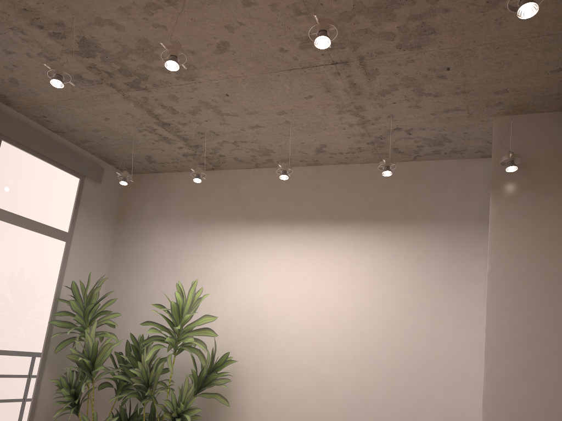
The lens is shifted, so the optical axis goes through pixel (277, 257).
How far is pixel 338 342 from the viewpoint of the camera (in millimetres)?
4273

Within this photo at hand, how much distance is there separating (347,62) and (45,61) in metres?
2.17

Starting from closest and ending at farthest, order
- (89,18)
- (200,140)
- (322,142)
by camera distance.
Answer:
(89,18) < (322,142) < (200,140)

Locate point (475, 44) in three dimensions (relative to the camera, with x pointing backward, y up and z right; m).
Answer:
(-2.76, 1.21, 1.13)

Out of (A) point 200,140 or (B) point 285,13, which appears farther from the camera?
(A) point 200,140

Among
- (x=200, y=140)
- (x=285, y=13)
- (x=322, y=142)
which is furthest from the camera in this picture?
(x=200, y=140)

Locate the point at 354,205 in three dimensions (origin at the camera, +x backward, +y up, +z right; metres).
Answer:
(-4.51, 0.49, 0.72)

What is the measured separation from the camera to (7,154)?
4.32 meters

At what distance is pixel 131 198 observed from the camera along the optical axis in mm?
5624

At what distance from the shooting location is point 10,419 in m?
4.44

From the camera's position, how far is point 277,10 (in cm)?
269

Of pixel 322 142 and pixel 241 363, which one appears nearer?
pixel 322 142

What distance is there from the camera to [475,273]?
3959 millimetres

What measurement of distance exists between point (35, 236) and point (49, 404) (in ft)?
5.52

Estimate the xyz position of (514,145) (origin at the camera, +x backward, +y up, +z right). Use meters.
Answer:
(-3.38, 0.78, 1.65)

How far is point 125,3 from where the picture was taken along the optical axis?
279 cm

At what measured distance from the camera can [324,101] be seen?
3.57 m

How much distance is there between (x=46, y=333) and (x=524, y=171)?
443 centimetres

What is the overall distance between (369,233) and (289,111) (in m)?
1.33

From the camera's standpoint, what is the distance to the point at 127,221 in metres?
5.56

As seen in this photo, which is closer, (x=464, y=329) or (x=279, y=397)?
(x=464, y=329)

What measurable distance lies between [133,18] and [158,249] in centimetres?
277

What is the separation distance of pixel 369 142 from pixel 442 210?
2.83 ft
